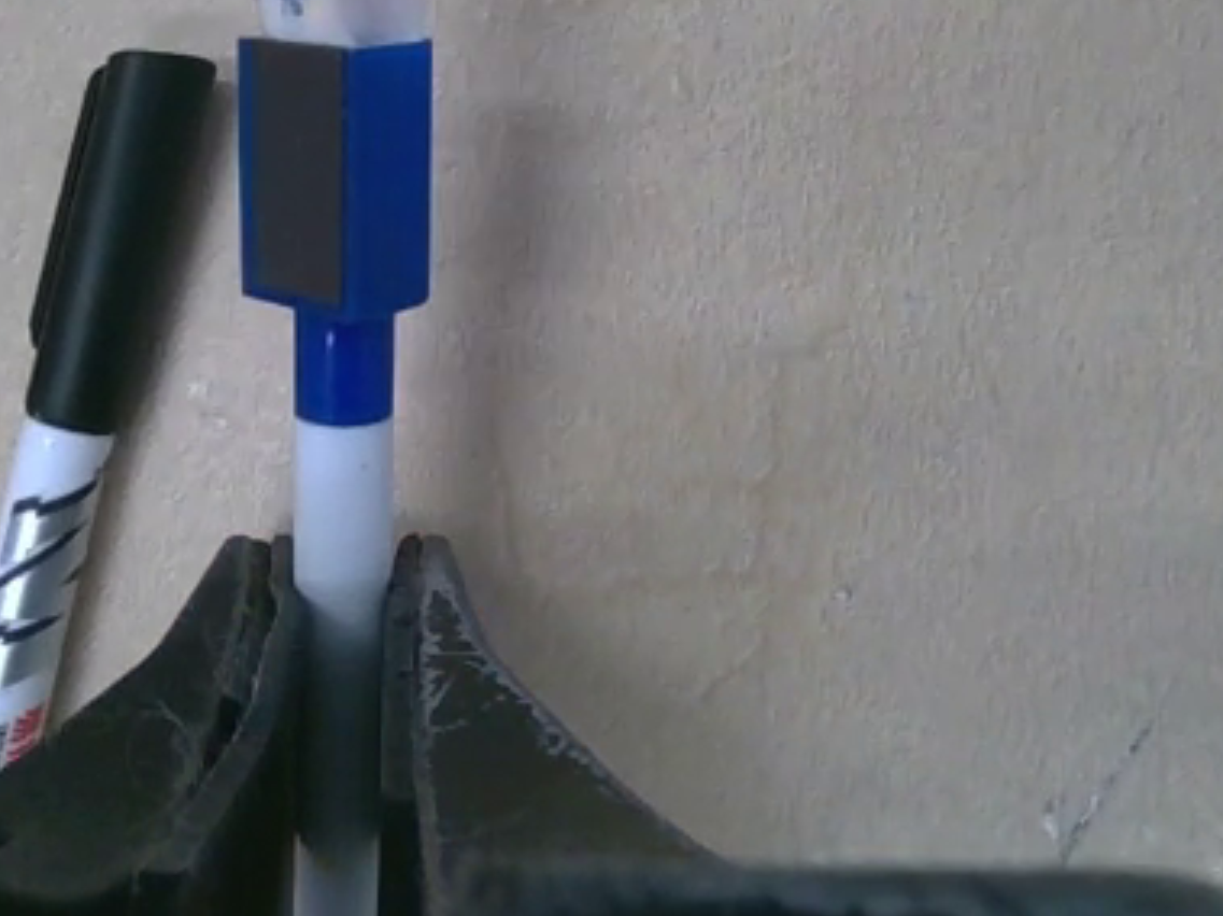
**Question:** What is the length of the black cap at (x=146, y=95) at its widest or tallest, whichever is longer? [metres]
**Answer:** About 0.041 m

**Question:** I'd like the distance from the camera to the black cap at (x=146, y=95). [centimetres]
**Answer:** About 14.5 cm

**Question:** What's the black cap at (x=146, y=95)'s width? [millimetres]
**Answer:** About 13 mm

